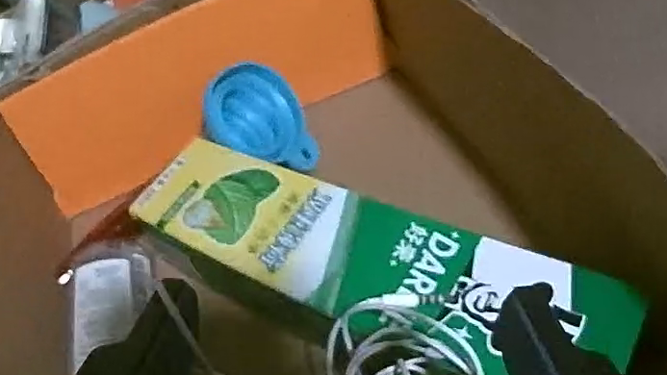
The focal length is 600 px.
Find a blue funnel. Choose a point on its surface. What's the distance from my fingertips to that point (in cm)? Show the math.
Where the fingertips would meet: pixel (352, 299), depth ≈ 12.9 cm
Blue funnel: pixel (254, 112), depth ≈ 32.7 cm
Forward = object depth − fingertip depth = 32.7 − 12.9 = 19.8 cm
Right of the fingertips ≈ -5.3 cm
Down from the fingertips ≈ -4.9 cm
Distance = √(forward² + right² + down²) = √(19.8² + (-5.3)² + (-4.9)²) = 21.1 cm
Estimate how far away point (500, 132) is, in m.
0.274
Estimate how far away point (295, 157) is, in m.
0.327
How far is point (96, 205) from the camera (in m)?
0.348
